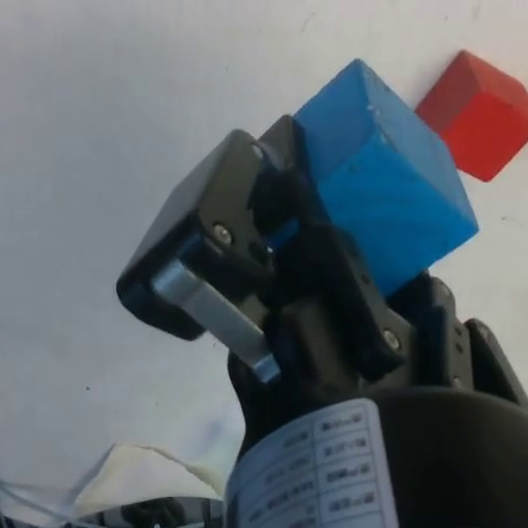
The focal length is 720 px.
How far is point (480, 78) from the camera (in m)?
0.423
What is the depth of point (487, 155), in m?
0.441
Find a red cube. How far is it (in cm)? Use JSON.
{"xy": [480, 112], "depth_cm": 42.1}
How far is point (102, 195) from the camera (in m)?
0.525
